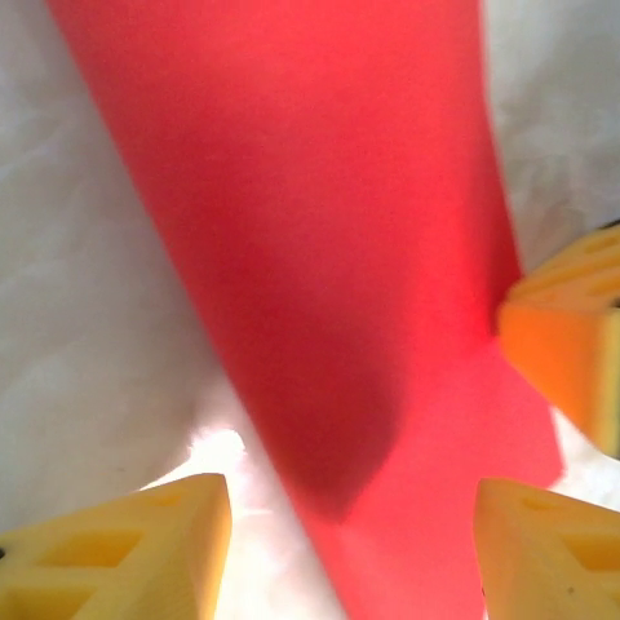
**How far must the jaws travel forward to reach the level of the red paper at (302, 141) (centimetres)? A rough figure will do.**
About 3 centimetres.

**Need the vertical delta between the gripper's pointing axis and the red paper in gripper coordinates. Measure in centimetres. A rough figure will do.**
Up: 6 centimetres.

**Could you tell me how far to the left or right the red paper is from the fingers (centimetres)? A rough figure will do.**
Left: 1 centimetre.

